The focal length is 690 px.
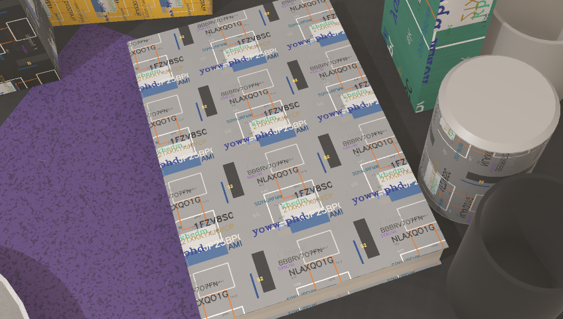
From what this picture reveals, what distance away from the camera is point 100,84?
578 mm

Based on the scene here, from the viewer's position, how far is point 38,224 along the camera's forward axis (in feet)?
1.69

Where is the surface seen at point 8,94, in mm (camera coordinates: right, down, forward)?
(-230, -55, 578)

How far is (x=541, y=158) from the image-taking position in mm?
524

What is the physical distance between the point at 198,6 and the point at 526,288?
37.0 cm

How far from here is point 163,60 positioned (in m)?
0.55

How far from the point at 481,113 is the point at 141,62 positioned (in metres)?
0.27

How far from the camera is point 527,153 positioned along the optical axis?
413 mm

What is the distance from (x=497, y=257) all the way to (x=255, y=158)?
0.607 ft

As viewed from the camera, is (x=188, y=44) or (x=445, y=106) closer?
(x=445, y=106)

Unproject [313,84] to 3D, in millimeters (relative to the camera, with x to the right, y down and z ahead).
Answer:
(24, -58, 530)

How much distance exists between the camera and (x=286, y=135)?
1.665 ft

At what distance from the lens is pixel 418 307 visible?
471 millimetres

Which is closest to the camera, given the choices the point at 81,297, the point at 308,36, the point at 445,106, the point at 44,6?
the point at 445,106

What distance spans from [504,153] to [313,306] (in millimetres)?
166

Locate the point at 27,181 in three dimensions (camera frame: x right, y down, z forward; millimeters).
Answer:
(-198, 17, 534)

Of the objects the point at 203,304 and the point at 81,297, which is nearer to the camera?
the point at 203,304

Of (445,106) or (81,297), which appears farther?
(81,297)

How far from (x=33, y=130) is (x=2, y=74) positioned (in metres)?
0.05

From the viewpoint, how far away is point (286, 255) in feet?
1.51

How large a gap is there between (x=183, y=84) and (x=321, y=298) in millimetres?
196

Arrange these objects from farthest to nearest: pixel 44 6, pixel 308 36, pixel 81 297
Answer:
pixel 44 6 > pixel 308 36 > pixel 81 297

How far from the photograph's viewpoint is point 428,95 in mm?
532
